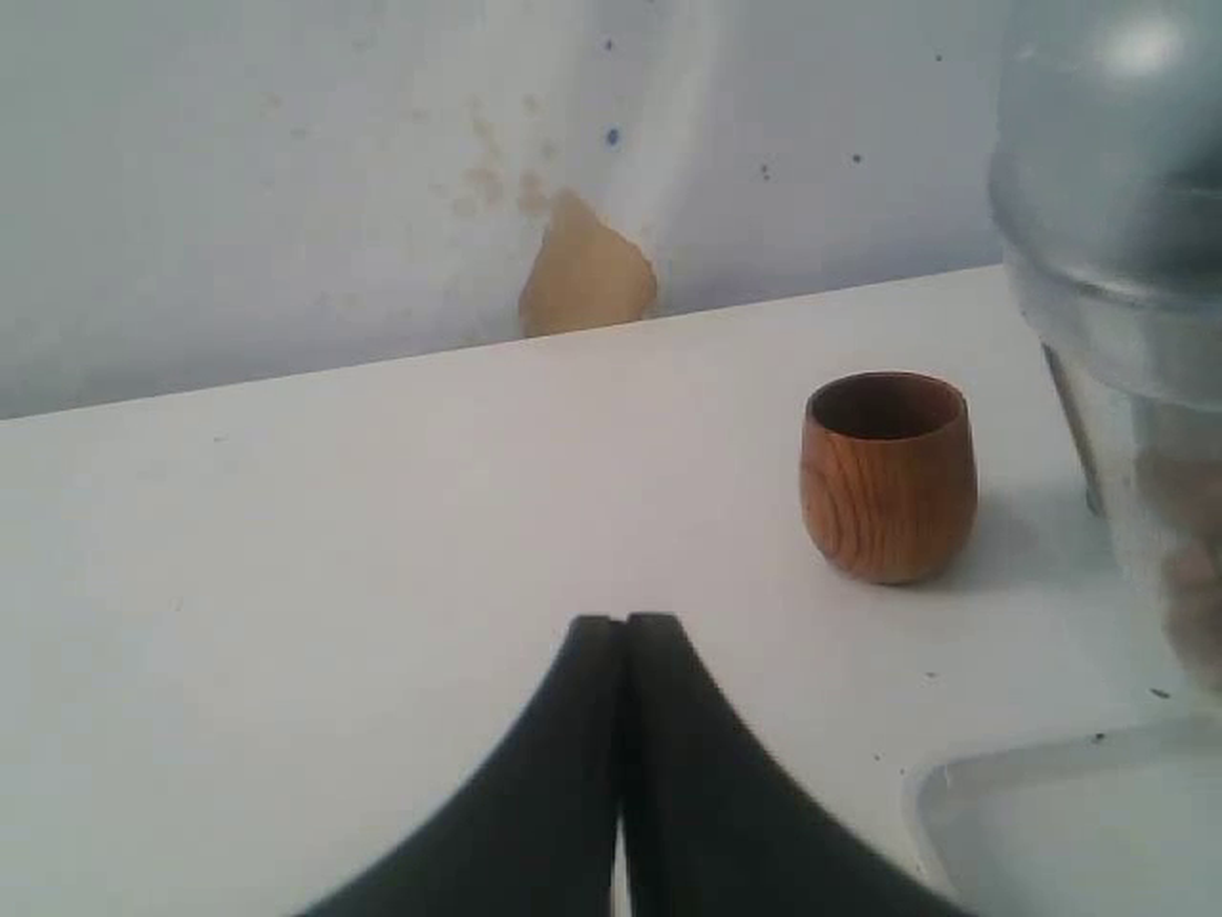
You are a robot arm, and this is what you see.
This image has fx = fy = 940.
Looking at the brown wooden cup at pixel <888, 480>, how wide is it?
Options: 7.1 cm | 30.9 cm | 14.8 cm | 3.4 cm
7.1 cm
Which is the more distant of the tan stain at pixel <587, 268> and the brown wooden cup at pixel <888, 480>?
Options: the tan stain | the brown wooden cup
the tan stain
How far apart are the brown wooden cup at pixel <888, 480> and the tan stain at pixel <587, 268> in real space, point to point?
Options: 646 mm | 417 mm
417 mm
